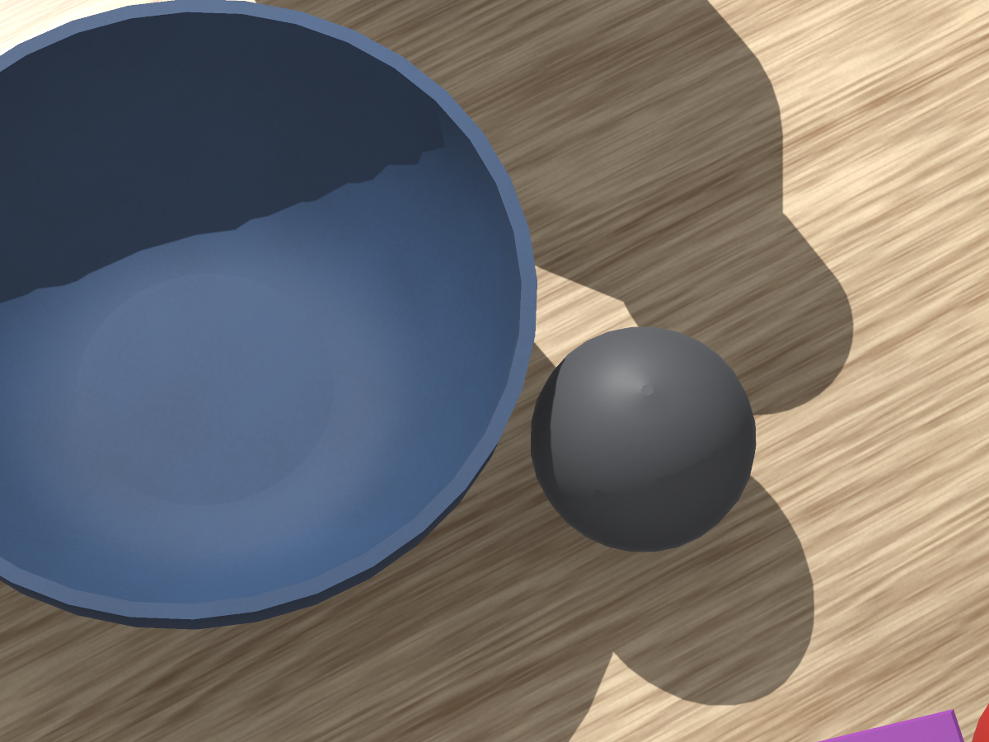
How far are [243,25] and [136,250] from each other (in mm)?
52

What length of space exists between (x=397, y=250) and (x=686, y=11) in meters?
0.087

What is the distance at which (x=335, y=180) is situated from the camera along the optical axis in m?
0.705

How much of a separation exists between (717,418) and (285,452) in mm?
89

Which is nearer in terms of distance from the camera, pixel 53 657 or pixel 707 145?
pixel 53 657

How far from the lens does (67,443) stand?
0.691 m

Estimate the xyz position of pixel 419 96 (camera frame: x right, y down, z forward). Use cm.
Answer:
(-1.4, -5.3, 68.2)

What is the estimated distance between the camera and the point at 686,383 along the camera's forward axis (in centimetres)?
65.5

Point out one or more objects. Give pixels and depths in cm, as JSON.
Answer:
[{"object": "ball", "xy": [643, 439], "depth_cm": 65.1}]

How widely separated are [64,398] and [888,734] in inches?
7.53

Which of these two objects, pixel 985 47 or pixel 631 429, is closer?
pixel 631 429

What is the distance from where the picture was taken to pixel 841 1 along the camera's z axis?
740 mm

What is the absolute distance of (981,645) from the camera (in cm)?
67.7

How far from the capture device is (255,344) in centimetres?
70.1

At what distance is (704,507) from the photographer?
659 mm

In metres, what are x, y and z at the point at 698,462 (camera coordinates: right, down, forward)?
(0.038, 0.017, 0.654)

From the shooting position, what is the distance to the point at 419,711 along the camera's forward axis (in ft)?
2.202
